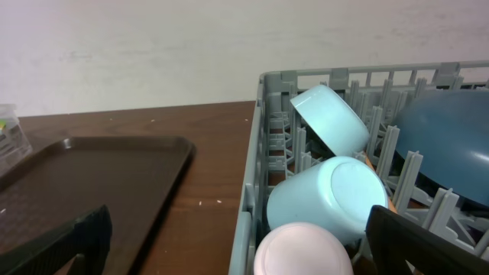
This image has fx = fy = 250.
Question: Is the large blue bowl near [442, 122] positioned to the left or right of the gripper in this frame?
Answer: right

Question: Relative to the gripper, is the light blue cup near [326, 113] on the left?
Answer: No

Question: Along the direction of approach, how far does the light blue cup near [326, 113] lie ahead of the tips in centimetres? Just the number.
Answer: 20.4

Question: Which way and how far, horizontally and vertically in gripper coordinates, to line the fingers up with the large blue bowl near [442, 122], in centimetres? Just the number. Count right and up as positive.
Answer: (21.3, -2.5)

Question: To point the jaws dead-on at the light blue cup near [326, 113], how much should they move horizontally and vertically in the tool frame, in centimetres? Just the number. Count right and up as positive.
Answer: (9.7, -2.5)

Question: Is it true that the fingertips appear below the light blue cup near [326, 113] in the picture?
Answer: Yes

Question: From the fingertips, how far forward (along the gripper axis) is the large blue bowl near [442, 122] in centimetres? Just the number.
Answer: 17.6

